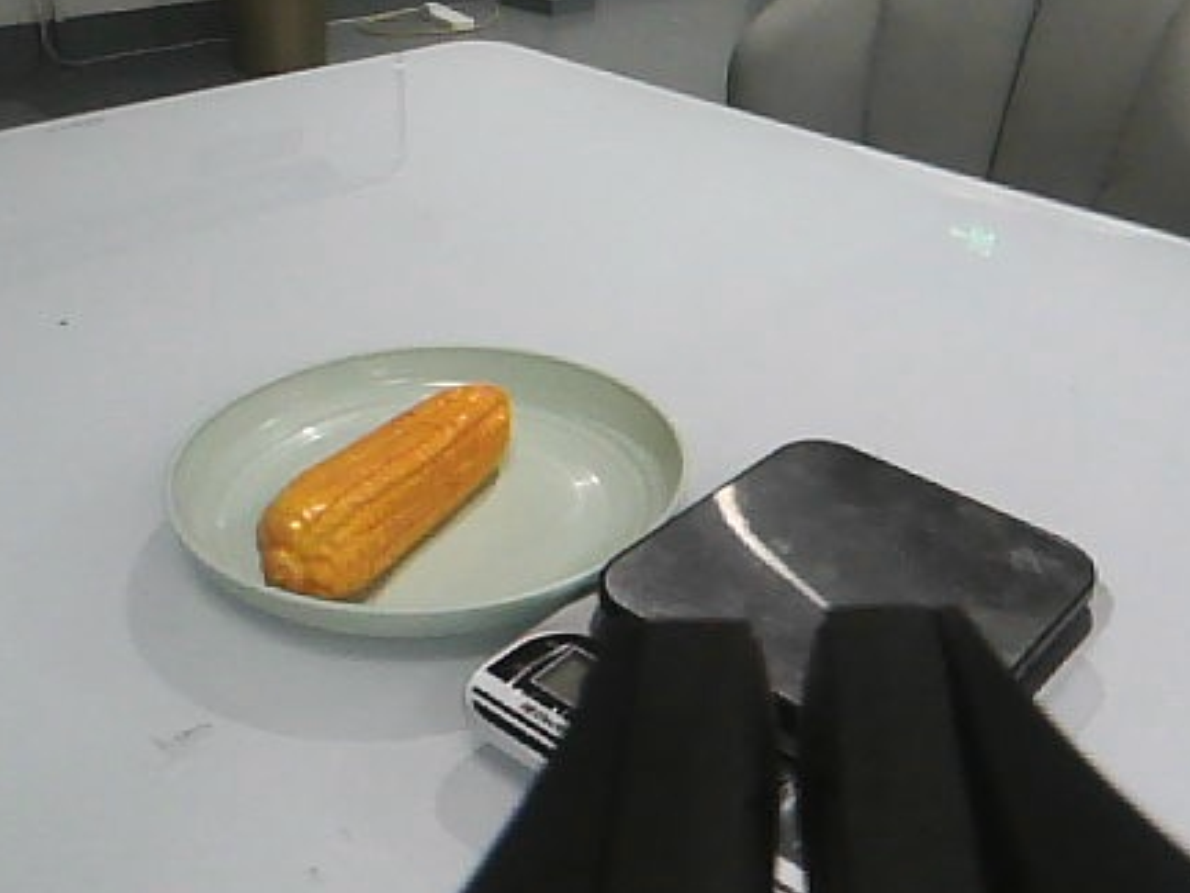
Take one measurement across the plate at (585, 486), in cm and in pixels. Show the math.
Physical size ≈ 19.0 cm
Edges: (169, 491), (679, 491)
Size in pixels = 679 − 169 = 510 px
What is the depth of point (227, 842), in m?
0.398
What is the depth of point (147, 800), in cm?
41.0
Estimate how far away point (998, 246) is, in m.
0.867
